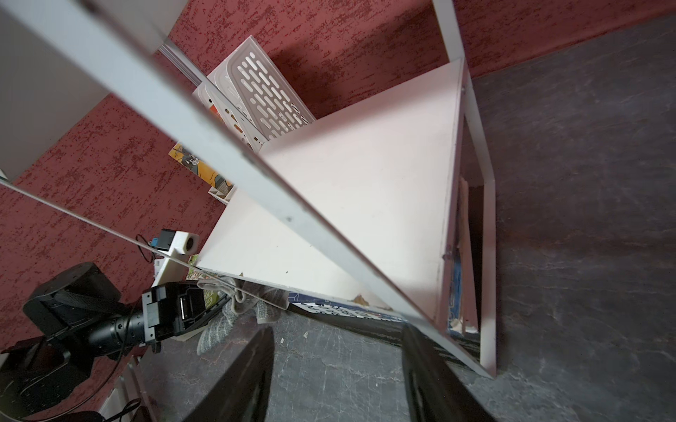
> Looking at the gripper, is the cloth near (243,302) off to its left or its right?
Left
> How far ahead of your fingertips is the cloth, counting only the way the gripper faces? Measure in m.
0.186 meters
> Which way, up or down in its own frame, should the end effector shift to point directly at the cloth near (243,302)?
Down
